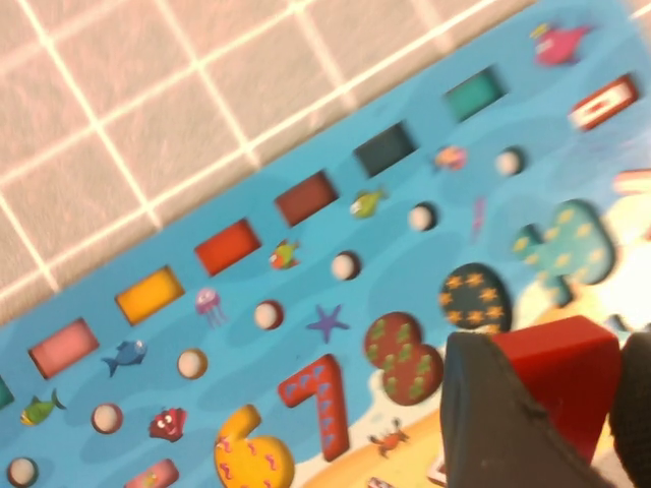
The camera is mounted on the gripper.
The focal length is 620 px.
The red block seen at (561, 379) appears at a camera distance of 11.0 centimeters.
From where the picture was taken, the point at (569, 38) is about 26.0 centimeters away.
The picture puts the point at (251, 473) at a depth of 24.8 centimeters.
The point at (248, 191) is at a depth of 24.7 centimeters.
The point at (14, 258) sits 24.5 centimeters from the camera.
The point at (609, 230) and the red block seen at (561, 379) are 17.0 centimeters apart.
